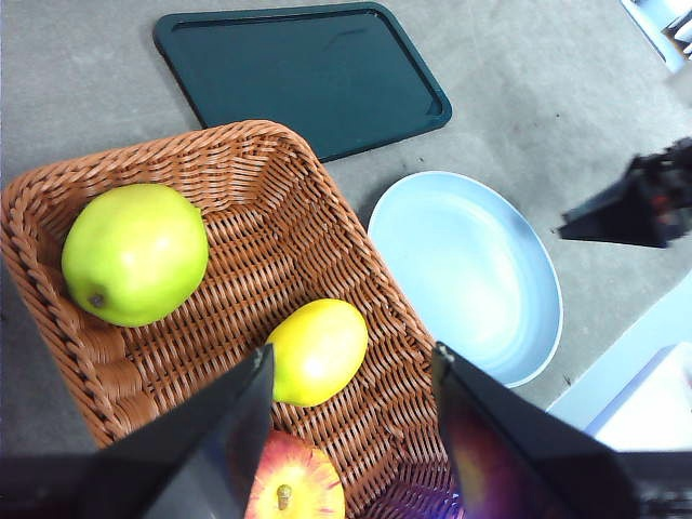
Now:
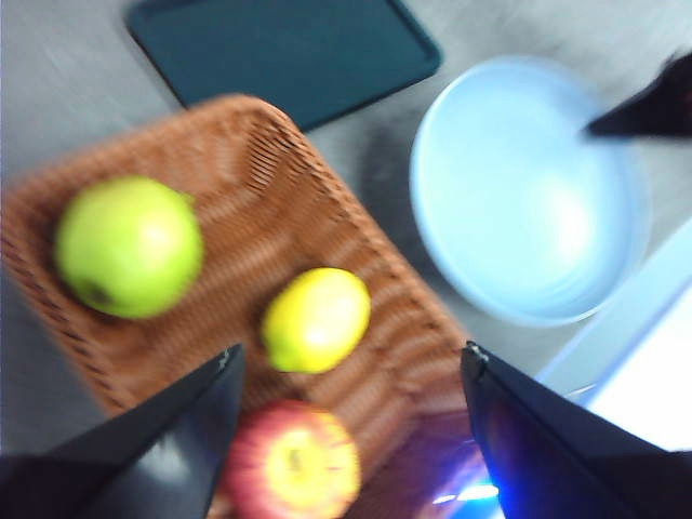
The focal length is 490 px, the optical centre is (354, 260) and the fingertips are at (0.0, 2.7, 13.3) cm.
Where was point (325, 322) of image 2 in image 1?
[327, 354]
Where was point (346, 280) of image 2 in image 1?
[350, 313]
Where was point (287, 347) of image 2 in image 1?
[283, 376]
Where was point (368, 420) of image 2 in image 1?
[354, 462]
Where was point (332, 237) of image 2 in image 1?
[337, 268]
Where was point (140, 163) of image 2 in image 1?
[156, 171]
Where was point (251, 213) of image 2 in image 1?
[257, 235]
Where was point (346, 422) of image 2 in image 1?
[334, 462]
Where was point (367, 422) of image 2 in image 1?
[351, 464]
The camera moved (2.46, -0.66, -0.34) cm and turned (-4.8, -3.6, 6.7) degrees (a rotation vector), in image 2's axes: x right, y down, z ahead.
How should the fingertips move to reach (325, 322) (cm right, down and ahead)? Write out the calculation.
Match in image 1: (327, 354)
Lens distortion: small
With the camera's turn undone = (327, 354) rotated by (4.8, 3.6, -6.7) degrees = (367, 313)
Disparity in x = 367 − 325 = 42 px
Pixels from centre = 367 − 354 = 13 px
Depth = (focal length × move right − pixels from centre × move ahead) ÷ disparity = (490 × 2.46 − 13 × (-0.34)) ÷ 42 = (1205.4 − (-4.42)) ÷ 42 = 1209.82 ÷ 42 = 28.8 cm
Right of the camera = (x − centre x) × depth ÷ focal length = (325 − 354) × 28.8 ÷ 490 = -1.7 cm
Down from the camera = (y − centre y) × depth ÷ focal length = (322 − 260) × 28.8 ÷ 490 = 3.6 cm
From the fingertips = (right, down, depth) − fingertips = (-1.7, 3.6, 28.8) − (0.0, 2.7, 13.3) = (-1.7, 0.9, 15.5) cm
Is that point where the fingertips would close? no
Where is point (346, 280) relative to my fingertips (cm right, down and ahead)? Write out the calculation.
Match in image 1: (350, 313)
Lens distortion: small
With the camera's turn undone = (350, 313) rotated by (4.8, 3.6, -6.7) degrees = (384, 270)
Disparity in x = 384 − 346 = 38 px
Pixels from centre = 384 − 354 = 30 px
Depth = (focal length × move right − pixels from centre × move ahead) ÷ disparity = (490 × 2.46 − 30 × (-0.34)) ÷ 38 = (1205.4 − (-10.2)) ÷ 38 = 1215.6 ÷ 38 = 32.0 cm
Right of the camera = (x − centre x) × depth ÷ focal length = (346 − 354) × 32.0 ÷ 490 = -0.5 cm
Down from the camera = (y − centre y) × depth ÷ focal length = (280 − 260) × 32.0 ÷ 490 = 1.3 cm
From the fingertips = (right, down, depth) − fingertips = (-0.5, 1.3, 32.0) − (0.0, 2.7, 13.3) = (-0.5, -1.4, 18.7) cm
Is that point where the fingertips would close? no
